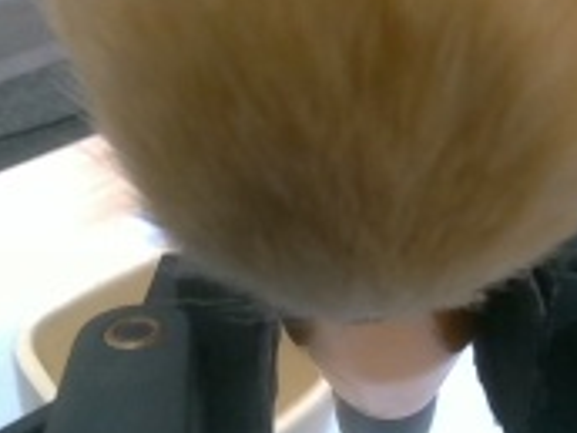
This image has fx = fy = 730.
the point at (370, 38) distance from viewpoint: 0.048 m
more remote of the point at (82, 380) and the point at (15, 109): The point at (15, 109)
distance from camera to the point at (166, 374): 0.069 m
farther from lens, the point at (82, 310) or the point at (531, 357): The point at (82, 310)
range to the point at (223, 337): 0.081 m
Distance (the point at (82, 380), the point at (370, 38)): 0.041 m
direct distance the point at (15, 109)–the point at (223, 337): 1.647 m
